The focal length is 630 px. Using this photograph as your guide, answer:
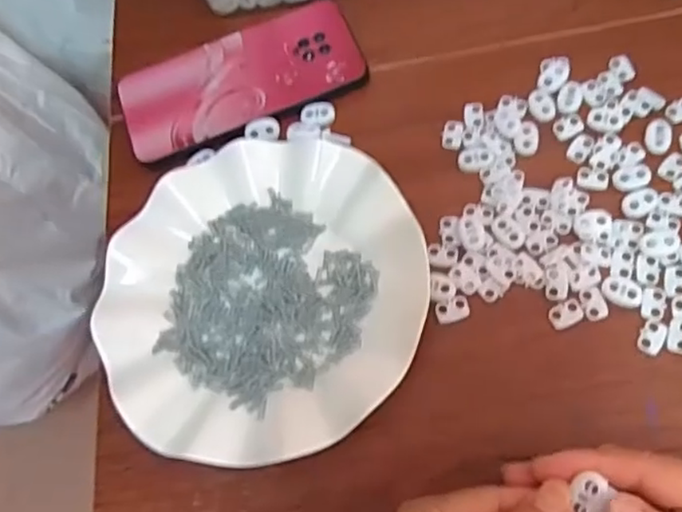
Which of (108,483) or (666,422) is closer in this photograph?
(666,422)

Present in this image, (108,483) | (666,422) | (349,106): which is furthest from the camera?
(349,106)

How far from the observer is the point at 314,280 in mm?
378

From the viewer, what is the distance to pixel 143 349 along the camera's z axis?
372 mm

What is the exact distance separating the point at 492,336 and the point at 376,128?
0.156m

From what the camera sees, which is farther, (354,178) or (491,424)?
(354,178)

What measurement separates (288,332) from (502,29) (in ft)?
0.822

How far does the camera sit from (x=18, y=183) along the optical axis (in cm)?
64.9

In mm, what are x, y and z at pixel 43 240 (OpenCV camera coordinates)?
(-301, -18, 682)

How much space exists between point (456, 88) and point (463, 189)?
76 millimetres

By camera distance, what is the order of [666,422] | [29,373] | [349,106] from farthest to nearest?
[29,373]
[349,106]
[666,422]

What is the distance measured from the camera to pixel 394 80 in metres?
0.422

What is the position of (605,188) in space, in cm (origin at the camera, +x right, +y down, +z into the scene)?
(16.1, -4.1, 36.7)

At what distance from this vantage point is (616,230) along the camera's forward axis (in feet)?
1.170

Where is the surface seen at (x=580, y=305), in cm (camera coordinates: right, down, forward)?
(13.6, 2.8, 34.8)

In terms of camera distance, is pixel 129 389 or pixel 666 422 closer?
pixel 666 422

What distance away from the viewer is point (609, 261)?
352 millimetres

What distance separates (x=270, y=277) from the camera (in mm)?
383

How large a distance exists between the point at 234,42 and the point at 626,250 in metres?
0.297

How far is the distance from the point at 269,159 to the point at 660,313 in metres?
0.249

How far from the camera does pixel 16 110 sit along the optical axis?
25.65 inches

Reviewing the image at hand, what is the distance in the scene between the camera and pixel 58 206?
68.7 centimetres

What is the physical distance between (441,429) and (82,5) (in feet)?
2.175
